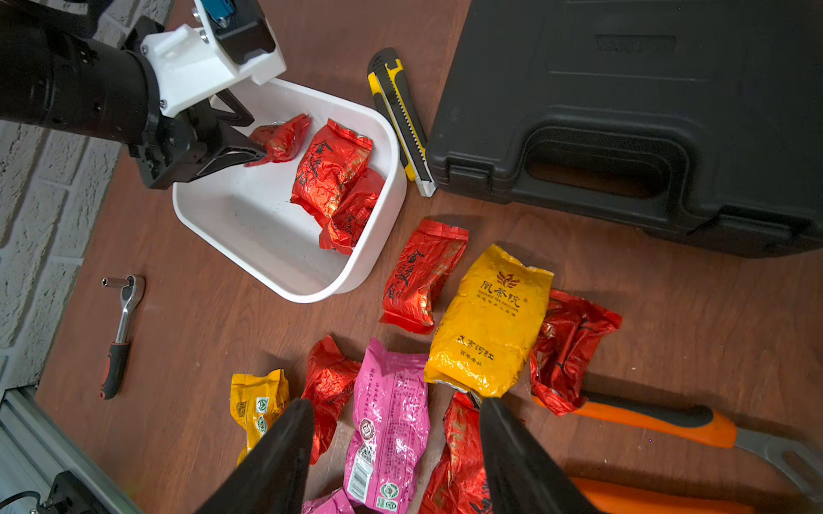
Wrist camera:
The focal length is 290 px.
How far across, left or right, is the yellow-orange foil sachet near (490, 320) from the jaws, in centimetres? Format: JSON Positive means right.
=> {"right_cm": 6.5}
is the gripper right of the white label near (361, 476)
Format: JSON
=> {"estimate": true}
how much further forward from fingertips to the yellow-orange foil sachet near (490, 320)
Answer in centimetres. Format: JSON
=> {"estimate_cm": 10.5}
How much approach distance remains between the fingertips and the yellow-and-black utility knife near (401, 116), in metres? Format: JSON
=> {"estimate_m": 0.254}
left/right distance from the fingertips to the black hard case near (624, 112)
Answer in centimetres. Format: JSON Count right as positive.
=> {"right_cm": 13.6}
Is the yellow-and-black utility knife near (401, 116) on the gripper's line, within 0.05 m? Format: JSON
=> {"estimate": false}
